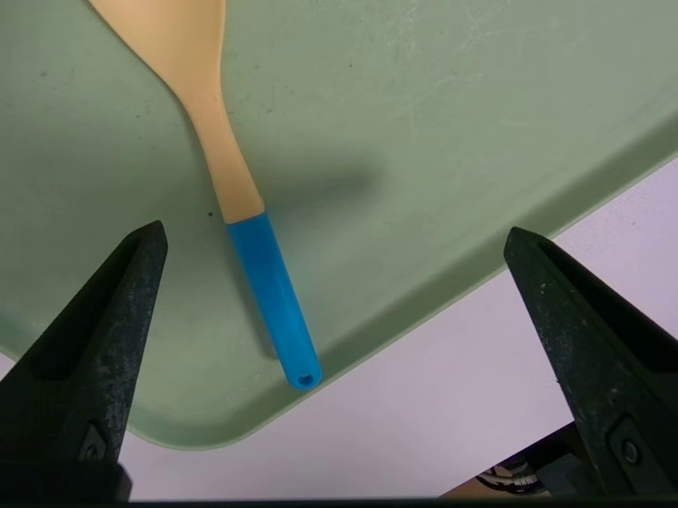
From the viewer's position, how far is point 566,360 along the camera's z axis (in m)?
0.10

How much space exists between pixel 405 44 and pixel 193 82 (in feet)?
0.22

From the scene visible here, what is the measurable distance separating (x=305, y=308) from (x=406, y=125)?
0.08 metres

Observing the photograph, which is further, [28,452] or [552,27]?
[552,27]

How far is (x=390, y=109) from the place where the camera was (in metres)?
0.15

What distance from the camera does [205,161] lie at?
0.15m

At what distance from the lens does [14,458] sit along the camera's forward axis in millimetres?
58

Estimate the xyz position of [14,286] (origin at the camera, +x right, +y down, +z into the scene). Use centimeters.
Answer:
(-11.6, 1.1, 15.2)

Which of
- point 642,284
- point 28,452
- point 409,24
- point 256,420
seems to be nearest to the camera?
point 28,452

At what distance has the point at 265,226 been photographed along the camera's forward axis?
0.15m

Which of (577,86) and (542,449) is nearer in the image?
(577,86)

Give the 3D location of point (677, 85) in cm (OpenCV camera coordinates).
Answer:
(12.1, -6.0, 17.3)

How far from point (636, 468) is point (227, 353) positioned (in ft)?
0.47

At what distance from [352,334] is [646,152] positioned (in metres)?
0.13

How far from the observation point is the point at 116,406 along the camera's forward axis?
0.274 ft

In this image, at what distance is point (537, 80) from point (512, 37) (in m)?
0.02

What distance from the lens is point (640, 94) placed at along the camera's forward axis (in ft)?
0.56

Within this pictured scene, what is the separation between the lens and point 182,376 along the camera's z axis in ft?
0.61

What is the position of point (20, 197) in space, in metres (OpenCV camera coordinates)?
(-0.103, -0.018, 0.139)

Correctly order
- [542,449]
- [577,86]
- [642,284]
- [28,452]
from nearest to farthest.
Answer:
1. [28,452]
2. [577,86]
3. [642,284]
4. [542,449]

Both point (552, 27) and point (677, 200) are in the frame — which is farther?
point (677, 200)

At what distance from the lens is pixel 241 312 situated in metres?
0.18

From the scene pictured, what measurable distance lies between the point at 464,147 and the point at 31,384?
5.78 inches
